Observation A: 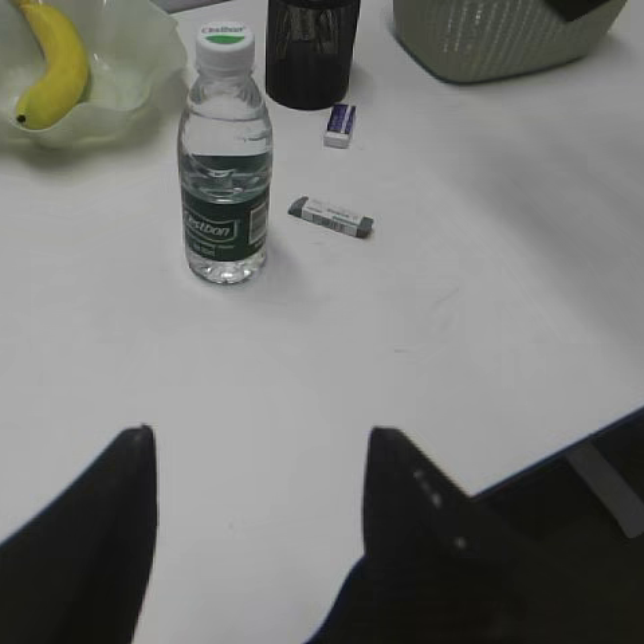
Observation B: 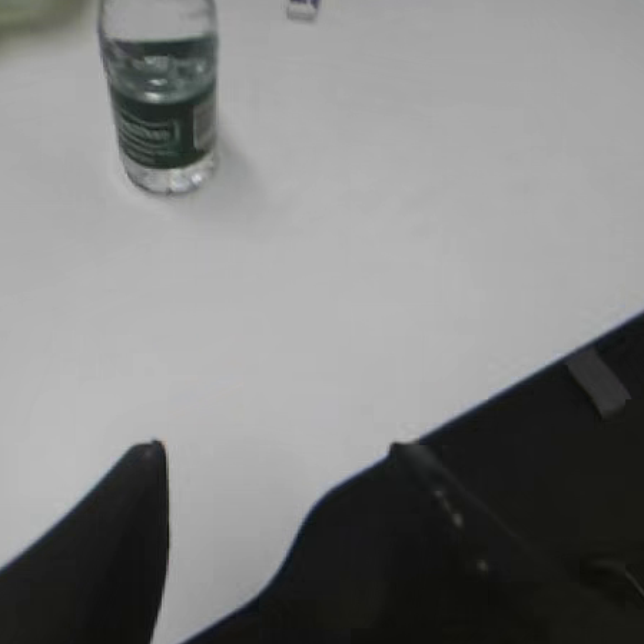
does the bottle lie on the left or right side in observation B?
left

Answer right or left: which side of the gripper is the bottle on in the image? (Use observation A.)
left

